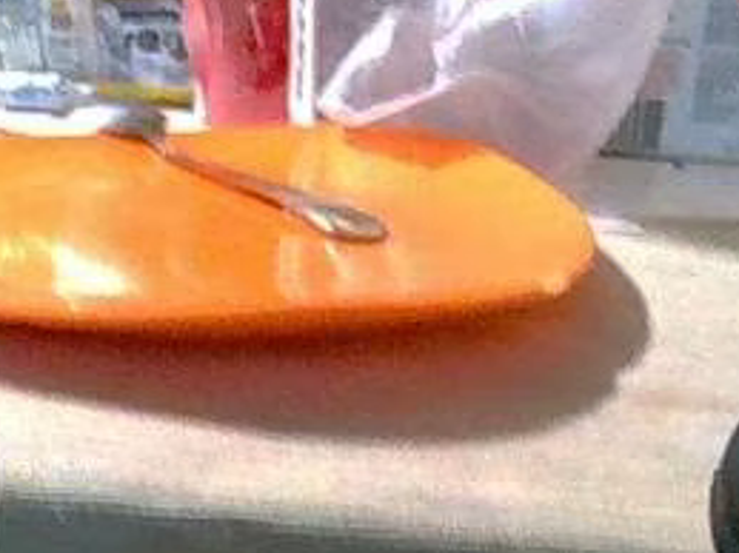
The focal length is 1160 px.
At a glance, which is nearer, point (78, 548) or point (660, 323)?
point (78, 548)

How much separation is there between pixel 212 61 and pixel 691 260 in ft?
0.821

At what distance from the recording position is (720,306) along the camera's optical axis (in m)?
0.310

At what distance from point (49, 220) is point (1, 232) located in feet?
0.070

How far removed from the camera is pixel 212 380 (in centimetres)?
23.4

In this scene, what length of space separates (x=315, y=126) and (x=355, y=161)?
0.031m

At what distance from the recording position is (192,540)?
181 mm

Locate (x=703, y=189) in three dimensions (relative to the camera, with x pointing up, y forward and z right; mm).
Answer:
(33, 454, 127)

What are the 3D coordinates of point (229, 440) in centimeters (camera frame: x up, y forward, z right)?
(-3.0, 20.8, -2.6)

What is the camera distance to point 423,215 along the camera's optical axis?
358 mm

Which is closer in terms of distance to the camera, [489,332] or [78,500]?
[78,500]

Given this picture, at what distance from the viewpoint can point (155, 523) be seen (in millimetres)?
182

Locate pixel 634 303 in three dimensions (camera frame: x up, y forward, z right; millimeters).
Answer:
(-7, 305, 68)

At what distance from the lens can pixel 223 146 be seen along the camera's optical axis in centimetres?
41.7

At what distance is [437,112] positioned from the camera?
410 millimetres

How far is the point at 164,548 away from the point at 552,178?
0.274 metres

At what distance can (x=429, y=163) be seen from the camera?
1.311 ft

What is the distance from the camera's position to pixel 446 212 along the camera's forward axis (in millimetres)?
358

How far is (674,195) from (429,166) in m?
0.102

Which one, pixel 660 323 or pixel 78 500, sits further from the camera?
pixel 660 323

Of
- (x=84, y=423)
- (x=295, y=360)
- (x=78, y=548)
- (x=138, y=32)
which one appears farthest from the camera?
(x=138, y=32)

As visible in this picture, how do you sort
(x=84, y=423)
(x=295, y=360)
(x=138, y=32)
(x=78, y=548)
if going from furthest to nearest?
(x=138, y=32) > (x=295, y=360) > (x=84, y=423) > (x=78, y=548)

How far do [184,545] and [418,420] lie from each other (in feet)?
0.192
